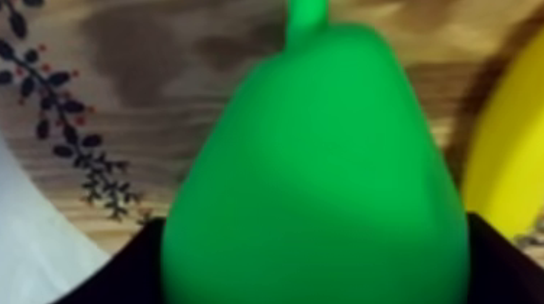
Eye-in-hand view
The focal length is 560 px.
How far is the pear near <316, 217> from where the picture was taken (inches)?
Roughly 4.0 in.

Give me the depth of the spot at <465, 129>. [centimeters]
That's 21.3 cm.

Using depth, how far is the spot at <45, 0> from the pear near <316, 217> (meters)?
Estimated: 0.130 m.

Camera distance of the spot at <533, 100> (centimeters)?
The camera is 18.1 cm from the spot at <533, 100>.

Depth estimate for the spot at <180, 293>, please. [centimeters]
Estimated at 11.1 cm.

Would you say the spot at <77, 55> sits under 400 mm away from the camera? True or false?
True.

